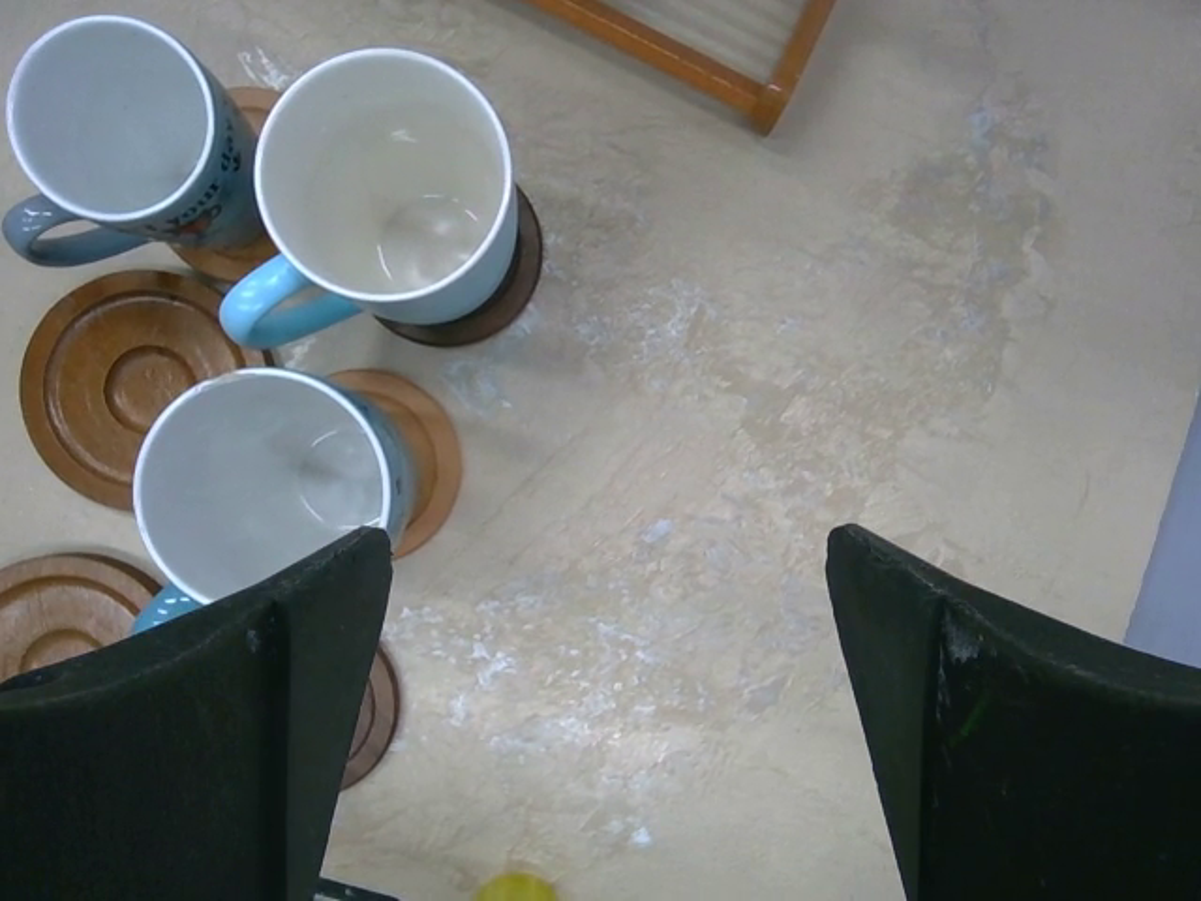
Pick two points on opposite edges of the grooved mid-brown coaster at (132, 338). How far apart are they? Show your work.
Physical size: about 10.5 cm
Edge pixels: (44, 458), (205, 288)
Apparent size = sqrt((205 - 44)^2 + (458 - 288)^2) = 234 px
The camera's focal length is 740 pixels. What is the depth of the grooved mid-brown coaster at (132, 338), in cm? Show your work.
Distance from the camera = focal length * physical size / apparent size = 740 * 10.5 / 234 = 33.2 cm
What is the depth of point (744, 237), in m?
0.36
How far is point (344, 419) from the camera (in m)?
0.32
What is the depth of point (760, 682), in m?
0.36
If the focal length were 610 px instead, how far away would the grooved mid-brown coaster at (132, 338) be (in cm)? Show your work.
Distance from the camera = focal length * physical size / apparent size = 610 * 10.5 / 234 = 27.4 cm
